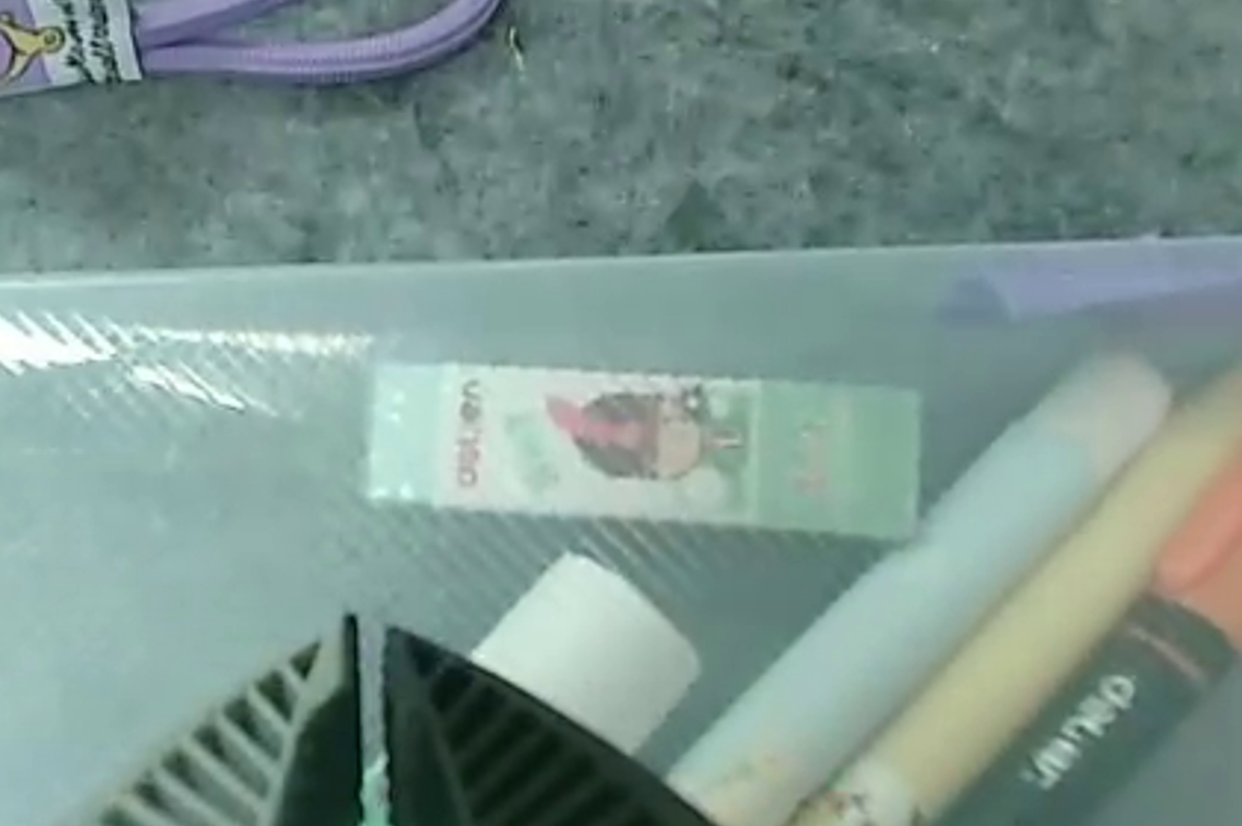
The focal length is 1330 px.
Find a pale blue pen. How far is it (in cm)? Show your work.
Location: (789, 733)
Opposite edges: (892, 556), (969, 633)
Size in pixels = sqrt((969 - 892)^2 + (633 - 556)^2) = 109 px
Actual size: about 1.2 cm
Distance from the camera = focal length * actual size / size in pixels = 1330 * 1.2 / 109 = 14.6 cm
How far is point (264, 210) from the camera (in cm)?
17.1
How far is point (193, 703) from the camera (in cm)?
15.3
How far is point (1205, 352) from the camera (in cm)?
16.3
